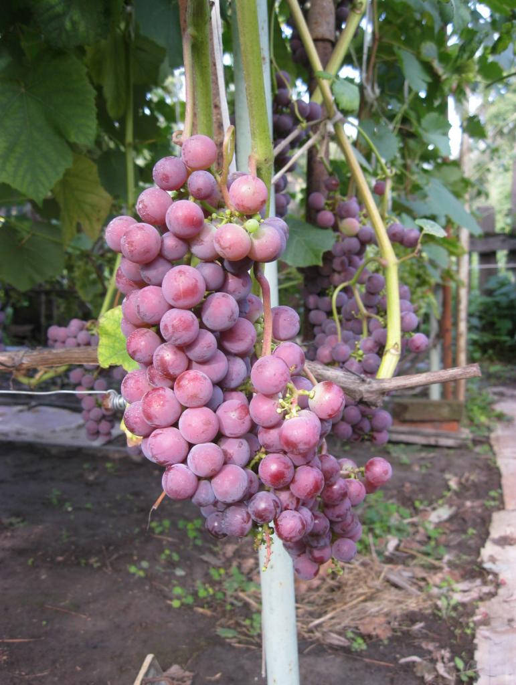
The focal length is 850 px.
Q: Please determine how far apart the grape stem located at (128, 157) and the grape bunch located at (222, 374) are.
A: Measured in 3D, the distance from the grape stem located at (128, 157) to the grape bunch located at (222, 374) is 13.2 inches.
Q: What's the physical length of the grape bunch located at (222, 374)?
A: The estimated length of the grape bunch located at (222, 374) is 7.9 inches.
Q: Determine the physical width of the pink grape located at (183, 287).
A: To fit around the pink grape located at (183, 287), the fingers should spread 0.8 inches.
